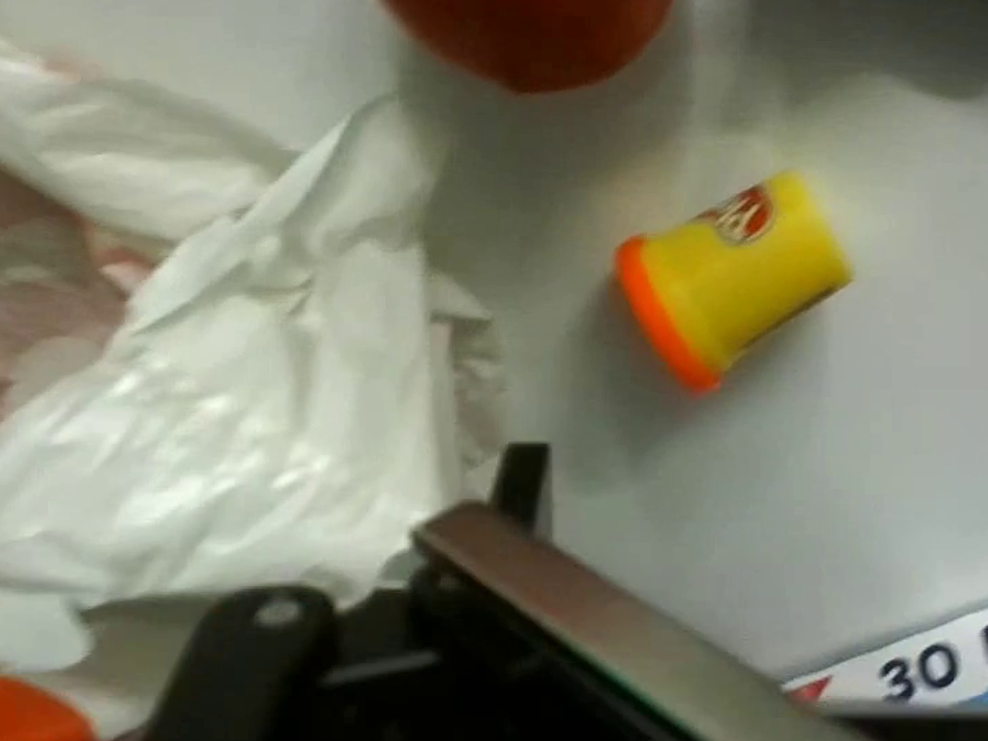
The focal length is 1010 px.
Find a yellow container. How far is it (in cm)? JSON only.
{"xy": [717, 277], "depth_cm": 27.6}
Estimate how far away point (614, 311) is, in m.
0.33
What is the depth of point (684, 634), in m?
0.09
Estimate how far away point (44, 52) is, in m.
0.29
